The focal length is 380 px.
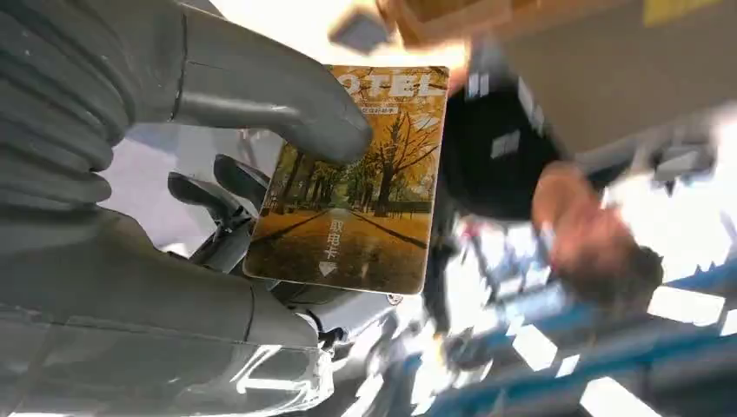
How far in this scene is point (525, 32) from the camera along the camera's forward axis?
16.87 inches

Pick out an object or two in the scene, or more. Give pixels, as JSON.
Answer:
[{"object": "card", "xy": [352, 182]}]
